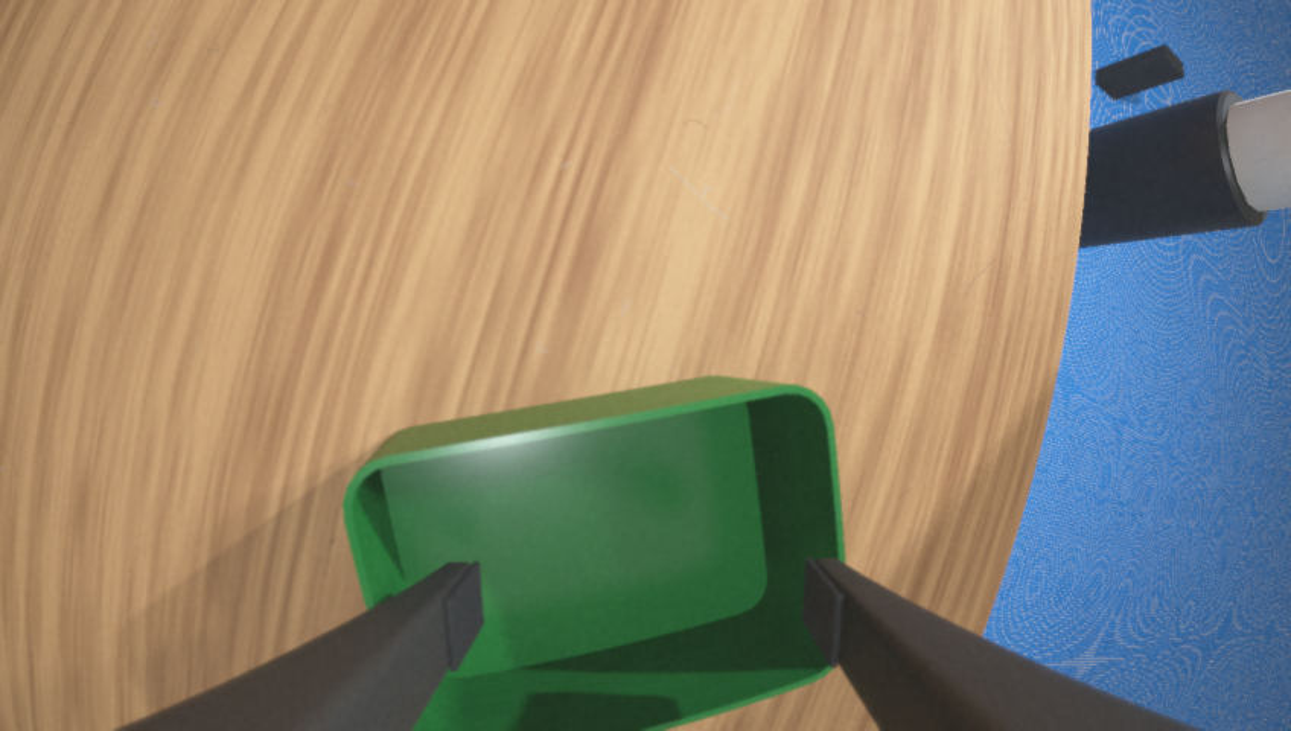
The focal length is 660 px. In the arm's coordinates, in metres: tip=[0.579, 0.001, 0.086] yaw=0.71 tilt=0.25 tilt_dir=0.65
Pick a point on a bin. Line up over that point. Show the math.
Bin: pixel (614, 550)
Going straight down, the gripper lands at: (604, 542)
Error right in the image ≈ 0.003 m
Error up in the image ≈ -0.003 m
Image right, in the arm's axes = (cos(yaw), sin(yaw)) = (cos(0.71), sin(0.71)) = (0.758, 0.652)
Image up, in the arm's axes = (-sin(yaw), cos(yaw)) = (-0.652, 0.758)
Move = error right · image right + error up · image up = 0.003 · (0.758, 0.652) + (-0.003) · (-0.652, 0.758) = (0.004, 0.000) m
New position = tip + move = (0.579, 0.001) + (0.004, 0.000) = (0.583, 0.001) m
Distance to move = √(0.004² + 0.000²) = 0.004 m
Already lined up (within 0.02 m)? 0.004 < 0.02, so yes
